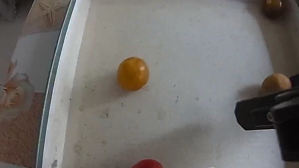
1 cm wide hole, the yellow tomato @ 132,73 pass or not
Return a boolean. false
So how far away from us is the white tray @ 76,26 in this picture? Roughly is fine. 15 cm
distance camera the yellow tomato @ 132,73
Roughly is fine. 14 cm
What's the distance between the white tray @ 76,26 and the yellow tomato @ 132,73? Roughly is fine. 7 cm
